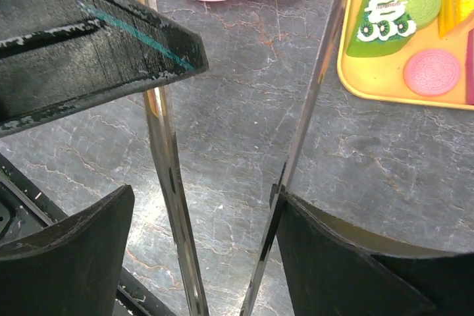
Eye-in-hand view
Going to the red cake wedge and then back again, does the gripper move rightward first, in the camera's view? yes
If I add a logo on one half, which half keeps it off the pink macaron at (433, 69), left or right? left
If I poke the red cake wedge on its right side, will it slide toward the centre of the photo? yes
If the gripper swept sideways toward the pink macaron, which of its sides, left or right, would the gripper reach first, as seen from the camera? left
